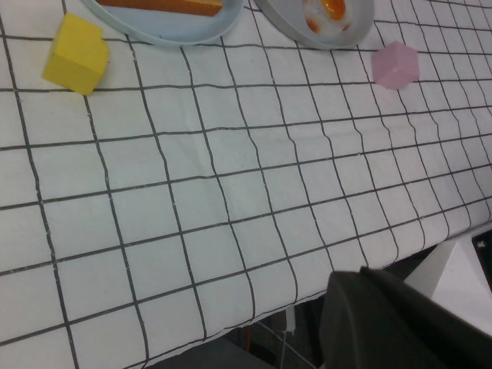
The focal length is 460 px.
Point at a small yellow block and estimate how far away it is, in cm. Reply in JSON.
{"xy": [78, 57], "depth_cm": 29.9}
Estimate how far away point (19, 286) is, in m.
0.277
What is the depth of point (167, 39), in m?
0.382
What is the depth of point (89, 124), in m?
0.328
